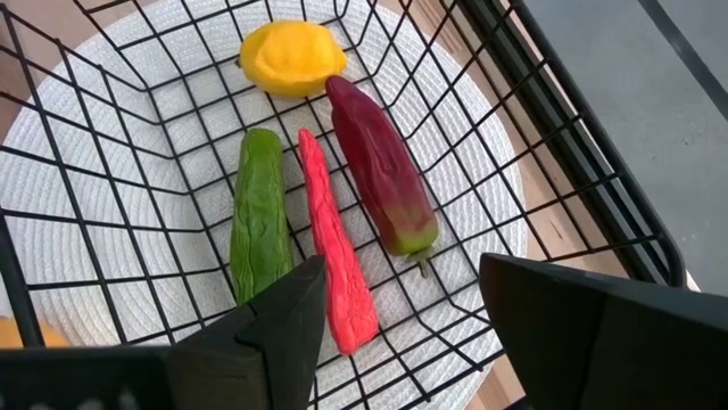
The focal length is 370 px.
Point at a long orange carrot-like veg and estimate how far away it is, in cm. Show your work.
Location: (349, 305)
Edge pixels: (305, 130), (359, 346)
Size in pixels = √((359 - 305)² + (346 - 130)²) = 223 px
Real size ≈ 14.5 cm
Distance = focal length · real size / size in pixels = 370 · 14.5 / 223 = 24.1 cm
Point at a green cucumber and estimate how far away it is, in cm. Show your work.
Location: (262, 261)
Edge pixels: (233, 218), (285, 213)
Size in pixels = √((285 - 233)² + (218 - 213)²) = 52 px
Real size ≈ 3.1 cm
Distance = focal length · real size / size in pixels = 370 · 3.1 / 52 = 22.1 cm
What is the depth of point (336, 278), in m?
0.223
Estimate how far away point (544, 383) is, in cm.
7.6
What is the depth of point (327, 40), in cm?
25.0
